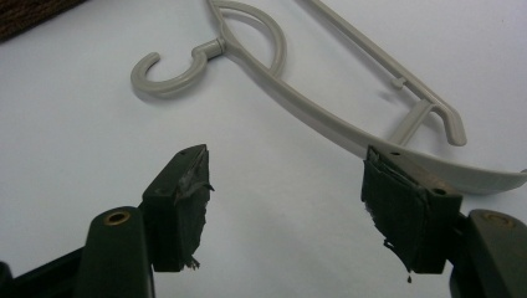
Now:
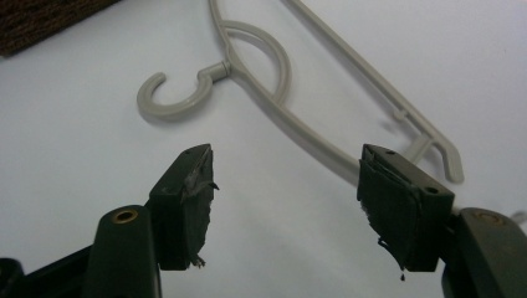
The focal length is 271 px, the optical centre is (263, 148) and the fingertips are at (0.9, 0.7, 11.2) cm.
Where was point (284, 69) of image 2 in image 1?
[279, 45]
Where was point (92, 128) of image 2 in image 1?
[86, 108]
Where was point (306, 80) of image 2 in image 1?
[302, 54]
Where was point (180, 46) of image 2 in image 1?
[174, 27]
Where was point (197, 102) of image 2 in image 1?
[191, 77]
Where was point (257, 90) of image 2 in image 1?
[253, 64]
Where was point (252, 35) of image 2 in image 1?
[247, 14]
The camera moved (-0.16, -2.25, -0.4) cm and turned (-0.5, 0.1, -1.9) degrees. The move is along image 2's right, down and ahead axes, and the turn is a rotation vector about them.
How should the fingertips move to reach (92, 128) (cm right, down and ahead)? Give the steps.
Match in image 1: (86, 108)
Lens distortion: small
Without the rotation = (86, 108) rotated by (0.5, -0.1, 1.9) degrees = (87, 100)
Disparity in y = 100 - 128 = -28 px
Pixels from centre = 100 - 148 = -48 px
Depth = (focal length × move down - pixels from centre × move ahead) / disparity = (271 × (-2.25) - (-48) × (-0.4)) / (-28) = (-609.75 - 19.2) / (-28) = -628.95 / (-28) = 22.5 cm
Right of the camera = (x - centre x) × depth / focal length = (92 - 263) × 22.5 / 271 = -14.2 cm
Down from the camera = (y - centre y) × depth / focal length = (128 - 148) × 22.5 / 271 = -1.7 cm
From the fingertips = (right, down, depth) - fingertips = (-14.2, -1.7, 22.5) - (0.9, 0.7, 11.2) = (-15.1, -2.4, 11.3) cm
If I closed now, would that point be between the fingertips? no
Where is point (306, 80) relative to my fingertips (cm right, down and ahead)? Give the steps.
Match in image 1: (302, 54)
Lens distortion: small
Without the rotation = (302, 54) rotated by (0.5, -0.1, 1.9) degrees = (305, 53)
Disparity in y = 53 - 80 = -27 px
Pixels from centre = 53 - 148 = -95 px
Depth = (focal length × move down - pixels from centre × move ahead) / disparity = (271 × (-2.25) - (-95) × (-0.4)) / (-27) = (-609.75 - 38) / (-27) = -647.75 / (-27) = 24.0 cm
Right of the camera = (x - centre x) × depth / focal length = (306 - 263) × 24.0 / 271 = 3.8 cm
Down from the camera = (y - centre y) × depth / focal length = (80 - 148) × 24.0 / 271 = -6.0 cm
From the fingertips = (right, down, depth) - fingertips = (3.8, -6.0, 24.0) - (0.9, 0.7, 11.2) = (2.9, -6.7, 12.8) cm
If I closed now, would that point be between the fingertips? no
